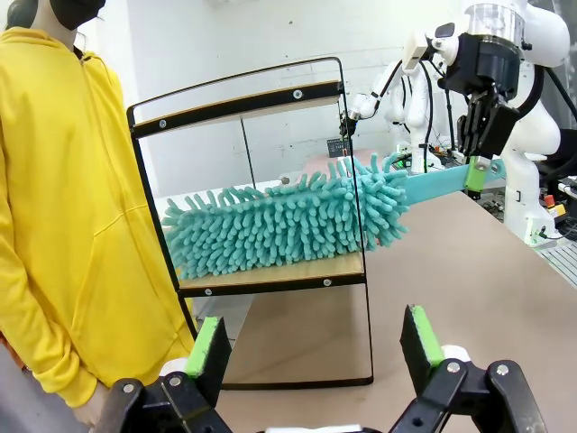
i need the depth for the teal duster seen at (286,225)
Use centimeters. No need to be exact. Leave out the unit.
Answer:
35
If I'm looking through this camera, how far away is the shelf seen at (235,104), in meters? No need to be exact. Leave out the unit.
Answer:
0.27
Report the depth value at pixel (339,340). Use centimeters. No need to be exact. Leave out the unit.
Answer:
45
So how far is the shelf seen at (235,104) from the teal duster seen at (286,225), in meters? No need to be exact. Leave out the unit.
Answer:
0.14
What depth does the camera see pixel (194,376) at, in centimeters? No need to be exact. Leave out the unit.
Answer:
10
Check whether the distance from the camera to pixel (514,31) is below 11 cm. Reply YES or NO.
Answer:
NO
